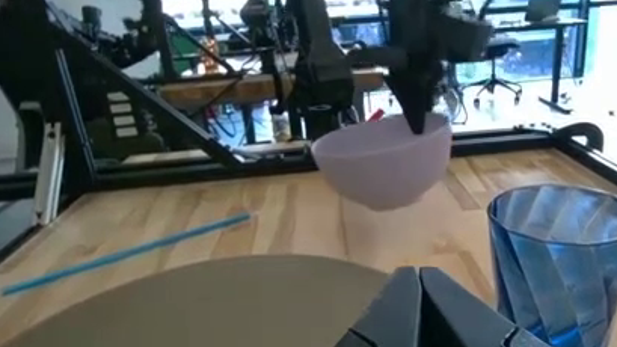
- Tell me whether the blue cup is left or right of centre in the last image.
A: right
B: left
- A
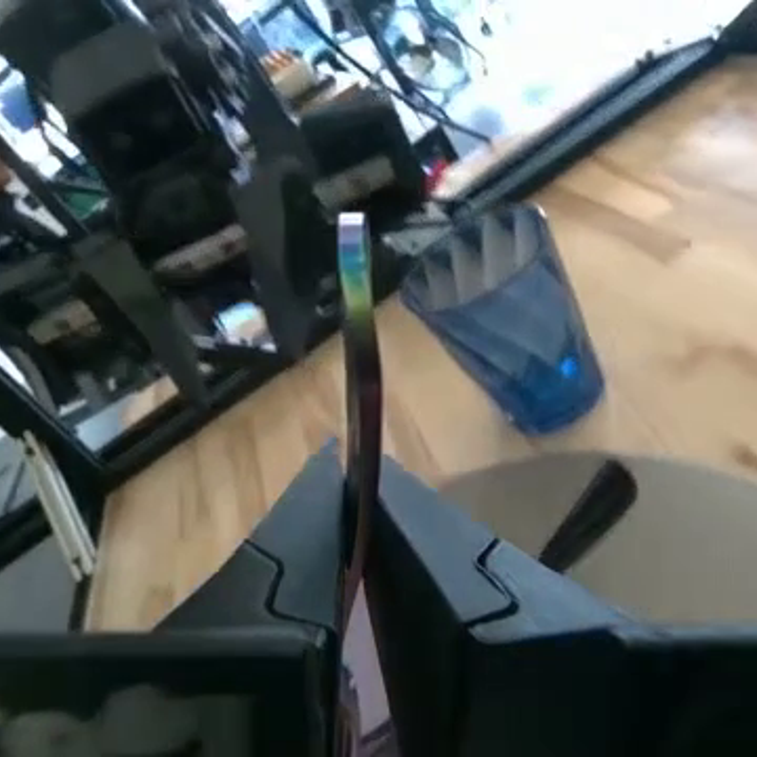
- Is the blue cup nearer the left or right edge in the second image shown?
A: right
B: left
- A
